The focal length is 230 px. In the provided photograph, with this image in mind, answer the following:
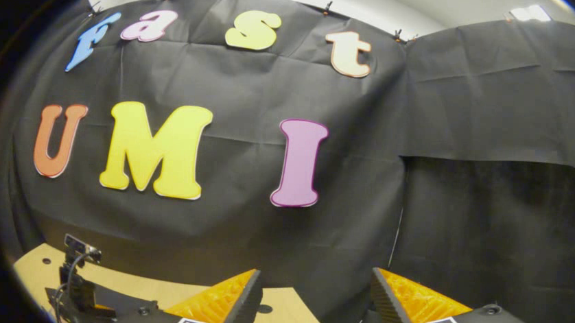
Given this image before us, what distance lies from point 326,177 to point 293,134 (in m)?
0.21

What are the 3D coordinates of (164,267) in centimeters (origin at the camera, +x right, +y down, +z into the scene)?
(-48.0, 42.5, 63.7)

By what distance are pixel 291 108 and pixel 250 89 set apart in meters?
0.17

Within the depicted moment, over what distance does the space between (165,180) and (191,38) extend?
0.61 m

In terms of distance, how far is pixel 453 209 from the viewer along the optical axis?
61.3 centimetres

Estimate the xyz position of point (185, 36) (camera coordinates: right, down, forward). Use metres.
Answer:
(-0.418, -0.566, 0.662)

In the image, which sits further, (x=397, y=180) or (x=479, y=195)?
(x=397, y=180)

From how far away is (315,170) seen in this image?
75.5 centimetres

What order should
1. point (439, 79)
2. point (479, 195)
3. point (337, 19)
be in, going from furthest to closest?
point (337, 19) > point (439, 79) > point (479, 195)

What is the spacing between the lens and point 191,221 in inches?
25.34

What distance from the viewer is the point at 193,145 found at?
26.04 inches

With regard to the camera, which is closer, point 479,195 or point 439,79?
point 479,195

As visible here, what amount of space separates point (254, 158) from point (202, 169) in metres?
0.17

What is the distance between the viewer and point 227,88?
2.327 feet

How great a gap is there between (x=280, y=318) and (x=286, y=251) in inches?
11.20

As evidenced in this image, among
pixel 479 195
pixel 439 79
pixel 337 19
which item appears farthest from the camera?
pixel 337 19

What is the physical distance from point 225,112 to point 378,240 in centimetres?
82.2

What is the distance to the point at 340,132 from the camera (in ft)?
2.58

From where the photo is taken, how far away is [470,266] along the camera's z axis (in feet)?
1.57

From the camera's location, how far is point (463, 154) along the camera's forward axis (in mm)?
568

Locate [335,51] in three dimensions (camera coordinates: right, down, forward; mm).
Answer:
(182, -539, 812)

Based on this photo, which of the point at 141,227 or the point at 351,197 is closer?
the point at 141,227

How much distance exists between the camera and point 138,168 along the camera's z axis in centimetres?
60.2
